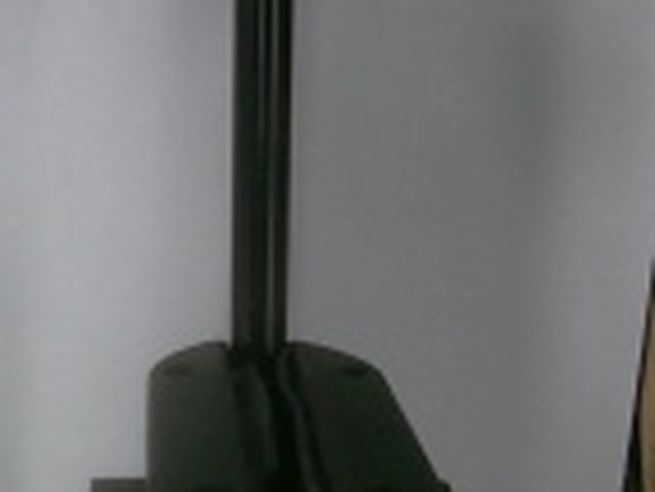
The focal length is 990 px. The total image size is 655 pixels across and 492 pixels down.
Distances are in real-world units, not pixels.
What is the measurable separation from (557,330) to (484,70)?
0.148 feet

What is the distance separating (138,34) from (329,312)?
0.054 metres

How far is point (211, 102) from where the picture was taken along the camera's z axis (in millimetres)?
162

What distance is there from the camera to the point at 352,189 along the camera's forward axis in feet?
0.547

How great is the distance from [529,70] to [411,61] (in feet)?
0.067

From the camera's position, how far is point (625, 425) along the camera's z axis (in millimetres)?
175

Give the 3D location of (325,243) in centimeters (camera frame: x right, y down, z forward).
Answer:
(-0.1, 0.0, 16.4)

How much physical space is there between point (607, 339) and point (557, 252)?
0.017 metres

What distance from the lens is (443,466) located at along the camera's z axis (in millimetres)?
165

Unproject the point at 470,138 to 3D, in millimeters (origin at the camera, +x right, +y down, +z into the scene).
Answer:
(23, -17, 173)

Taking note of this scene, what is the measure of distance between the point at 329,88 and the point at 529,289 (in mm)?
47

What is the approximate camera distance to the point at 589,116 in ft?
0.588

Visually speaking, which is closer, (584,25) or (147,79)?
(147,79)

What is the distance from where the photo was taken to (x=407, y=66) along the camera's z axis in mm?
172

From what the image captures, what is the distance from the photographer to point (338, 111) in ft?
0.550

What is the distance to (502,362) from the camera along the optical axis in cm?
17.0

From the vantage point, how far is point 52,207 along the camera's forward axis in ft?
0.502

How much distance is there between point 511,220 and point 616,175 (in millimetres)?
20

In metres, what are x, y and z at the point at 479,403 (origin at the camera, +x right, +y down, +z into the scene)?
(0.025, 0.026, 0.168)
